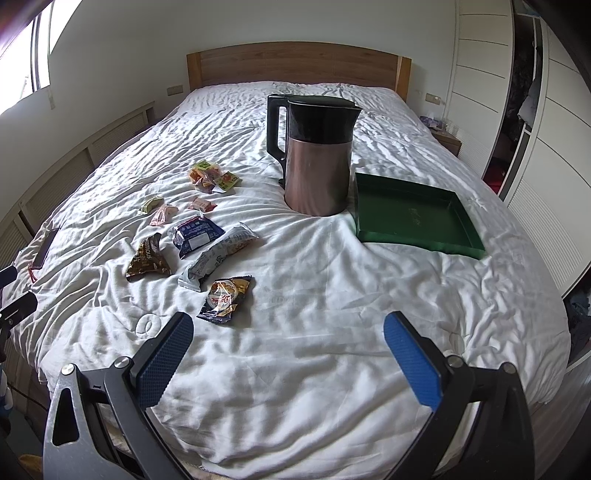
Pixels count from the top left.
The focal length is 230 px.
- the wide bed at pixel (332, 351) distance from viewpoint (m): 0.26
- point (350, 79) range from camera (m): 1.40
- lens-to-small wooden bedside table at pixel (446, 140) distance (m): 1.40
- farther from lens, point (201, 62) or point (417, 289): point (201, 62)
